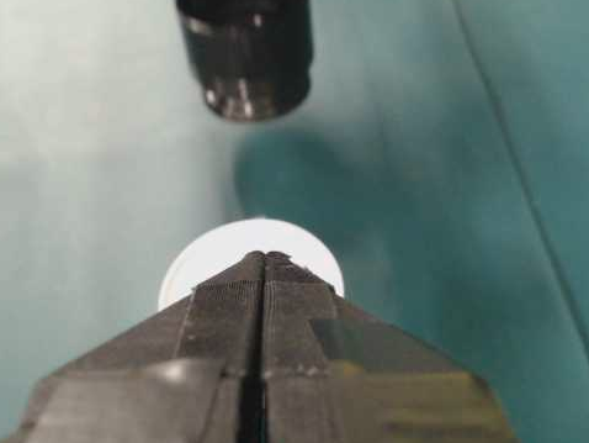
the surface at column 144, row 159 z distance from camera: 18 in
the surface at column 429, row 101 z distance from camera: 19 in
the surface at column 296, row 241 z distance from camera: 13 in
